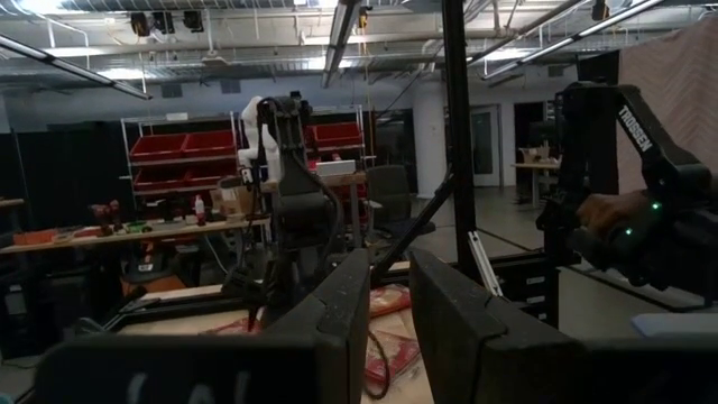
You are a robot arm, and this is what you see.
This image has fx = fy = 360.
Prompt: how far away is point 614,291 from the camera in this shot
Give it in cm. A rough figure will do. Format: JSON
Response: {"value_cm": 253}

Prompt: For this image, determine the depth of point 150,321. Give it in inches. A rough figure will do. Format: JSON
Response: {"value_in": 28}

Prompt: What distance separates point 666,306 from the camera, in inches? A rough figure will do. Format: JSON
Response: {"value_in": 87}

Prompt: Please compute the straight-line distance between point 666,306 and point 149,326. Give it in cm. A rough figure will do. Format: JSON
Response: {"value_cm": 279}

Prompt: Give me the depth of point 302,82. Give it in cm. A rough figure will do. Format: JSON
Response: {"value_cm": 486}

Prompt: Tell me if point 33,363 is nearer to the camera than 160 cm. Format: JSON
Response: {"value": false}

